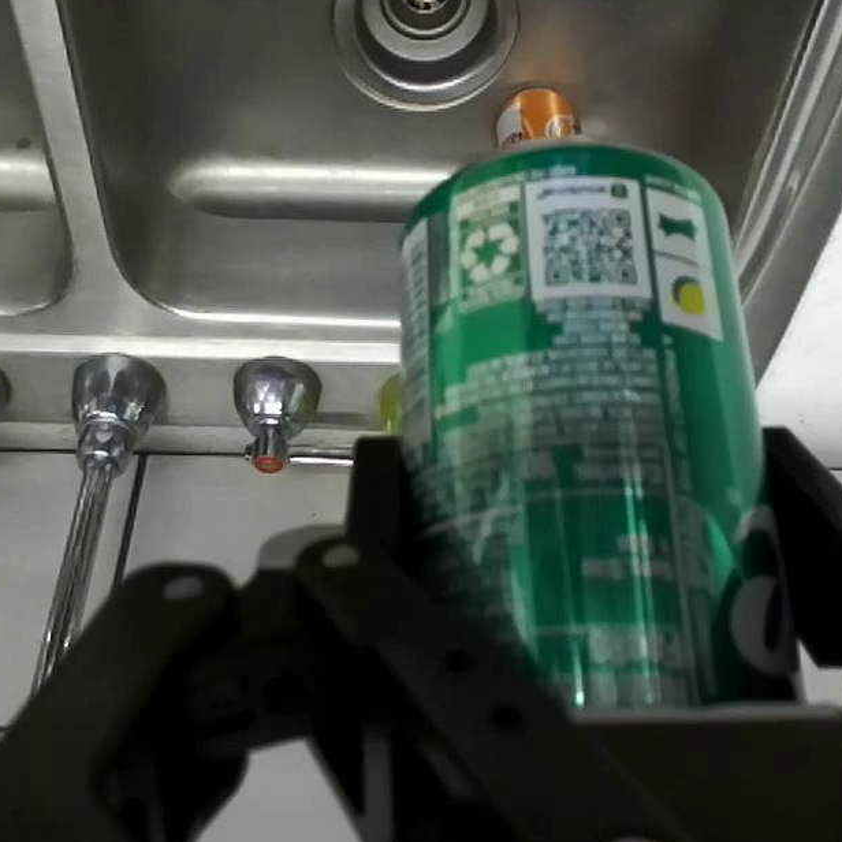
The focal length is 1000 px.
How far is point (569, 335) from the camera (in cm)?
14.0
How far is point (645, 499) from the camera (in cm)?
13.1
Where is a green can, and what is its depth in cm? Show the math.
Position in the image: (582, 436)
Edge pixels: (408, 460), (754, 407)
Span in pixels = √((754 − 408)² + (460 − 407)²) = 350 px
True span ≈ 5.1 cm
Distance from the camera = focal length × true span / span in pixels = 1000 × 5.1 / 350 = 14.6 cm
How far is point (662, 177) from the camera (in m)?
0.152
